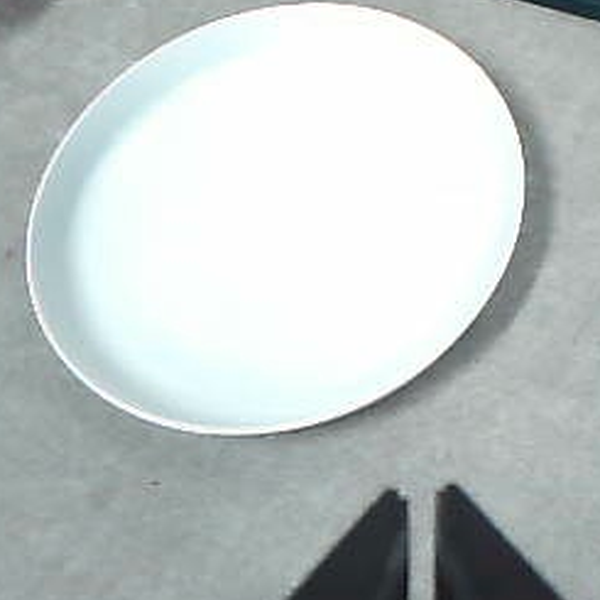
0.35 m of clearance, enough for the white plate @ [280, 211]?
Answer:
Yes.
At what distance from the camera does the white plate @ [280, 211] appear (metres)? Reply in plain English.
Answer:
I'd say 0.415 m.
